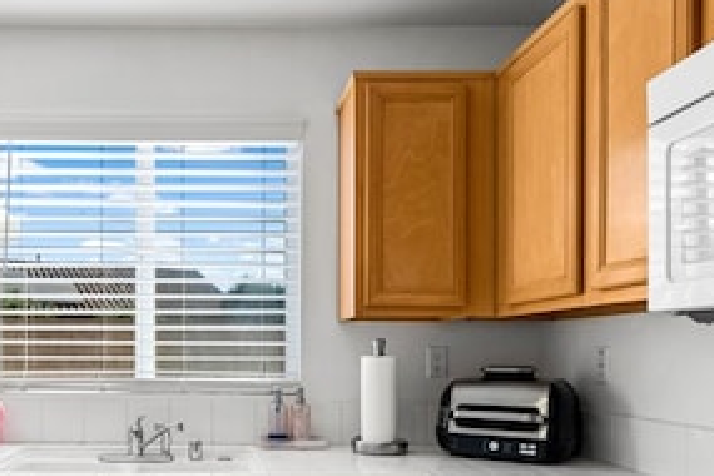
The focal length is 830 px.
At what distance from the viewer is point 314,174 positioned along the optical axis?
3.08 m

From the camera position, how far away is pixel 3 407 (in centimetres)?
275

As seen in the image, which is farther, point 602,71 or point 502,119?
point 502,119

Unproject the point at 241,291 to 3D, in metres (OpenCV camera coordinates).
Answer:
(-0.43, 0.20, 3.04)

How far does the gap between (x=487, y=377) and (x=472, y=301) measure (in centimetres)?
24

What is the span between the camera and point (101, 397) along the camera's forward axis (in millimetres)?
2842

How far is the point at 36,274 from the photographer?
291cm

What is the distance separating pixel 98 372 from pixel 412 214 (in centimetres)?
126

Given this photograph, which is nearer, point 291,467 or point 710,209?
point 710,209

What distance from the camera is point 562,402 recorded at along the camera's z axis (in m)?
2.51

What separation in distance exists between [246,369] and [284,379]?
0.47 ft

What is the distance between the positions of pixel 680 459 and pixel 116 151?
2.08 meters

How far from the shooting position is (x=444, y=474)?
226 centimetres

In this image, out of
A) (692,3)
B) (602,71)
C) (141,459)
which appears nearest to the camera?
(692,3)

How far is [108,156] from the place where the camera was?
118 inches

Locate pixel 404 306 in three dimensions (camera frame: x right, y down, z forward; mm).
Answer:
(140, 225, 2679)

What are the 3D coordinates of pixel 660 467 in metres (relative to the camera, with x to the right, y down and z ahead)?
(0.79, 0.61, 2.29)

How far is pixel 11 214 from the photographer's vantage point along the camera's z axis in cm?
291

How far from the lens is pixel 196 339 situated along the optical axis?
299 cm

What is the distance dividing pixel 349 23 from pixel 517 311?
4.01 feet

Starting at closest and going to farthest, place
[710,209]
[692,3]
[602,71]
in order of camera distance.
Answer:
[710,209]
[692,3]
[602,71]

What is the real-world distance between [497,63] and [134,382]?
1750 mm
